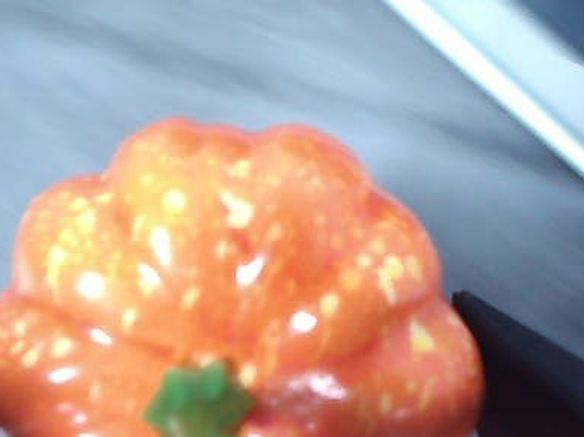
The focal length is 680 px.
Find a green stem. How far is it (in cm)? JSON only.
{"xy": [202, 413], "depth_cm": 9.1}
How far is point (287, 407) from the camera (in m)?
0.093
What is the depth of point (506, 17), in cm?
24.6
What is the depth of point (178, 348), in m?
0.094
